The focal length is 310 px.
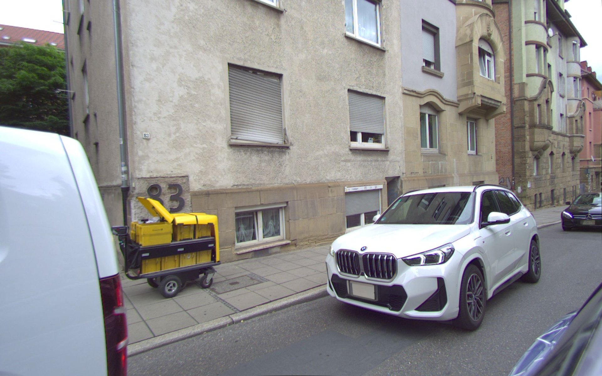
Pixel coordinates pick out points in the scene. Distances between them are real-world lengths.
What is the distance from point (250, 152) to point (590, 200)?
48.2 ft

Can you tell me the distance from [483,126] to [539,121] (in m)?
7.39

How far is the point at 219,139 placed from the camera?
6578mm

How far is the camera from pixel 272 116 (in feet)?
24.7

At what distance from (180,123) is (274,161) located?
2293 mm

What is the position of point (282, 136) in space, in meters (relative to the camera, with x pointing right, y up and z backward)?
(-0.35, 1.13, -7.69)

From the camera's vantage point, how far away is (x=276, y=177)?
293 inches

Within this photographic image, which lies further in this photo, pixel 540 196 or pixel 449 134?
pixel 540 196

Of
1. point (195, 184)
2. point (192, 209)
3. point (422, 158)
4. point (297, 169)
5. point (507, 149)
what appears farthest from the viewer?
point (507, 149)

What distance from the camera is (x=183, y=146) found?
6.11m

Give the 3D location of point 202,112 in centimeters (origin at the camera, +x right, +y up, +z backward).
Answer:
(-192, 140, -632)

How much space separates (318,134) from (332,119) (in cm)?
66

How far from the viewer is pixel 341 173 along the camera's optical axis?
29.2 feet

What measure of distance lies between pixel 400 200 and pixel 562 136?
28378mm

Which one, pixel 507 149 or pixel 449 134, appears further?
pixel 507 149

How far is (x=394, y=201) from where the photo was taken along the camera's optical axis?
17.3 ft

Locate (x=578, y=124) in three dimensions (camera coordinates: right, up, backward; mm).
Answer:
(24940, 5084, -27633)

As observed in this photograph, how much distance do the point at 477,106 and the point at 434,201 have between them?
11.7m

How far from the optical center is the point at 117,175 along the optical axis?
1480mm

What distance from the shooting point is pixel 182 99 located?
19.9 feet

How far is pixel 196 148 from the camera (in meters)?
6.23

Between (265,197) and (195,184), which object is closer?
(195,184)

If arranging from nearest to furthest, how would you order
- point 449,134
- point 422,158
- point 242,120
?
point 242,120
point 422,158
point 449,134
